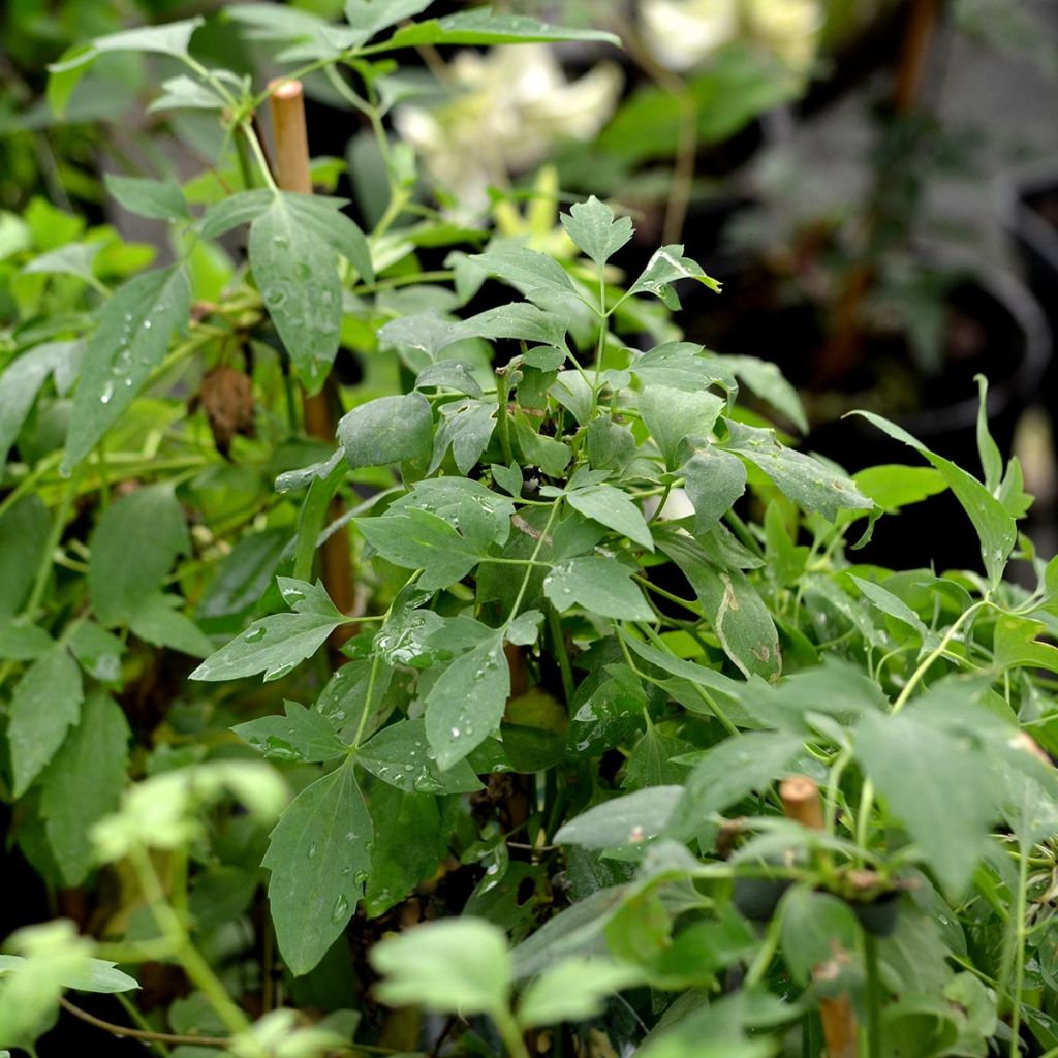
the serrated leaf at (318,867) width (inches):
1
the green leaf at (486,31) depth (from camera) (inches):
27
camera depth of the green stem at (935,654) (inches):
22
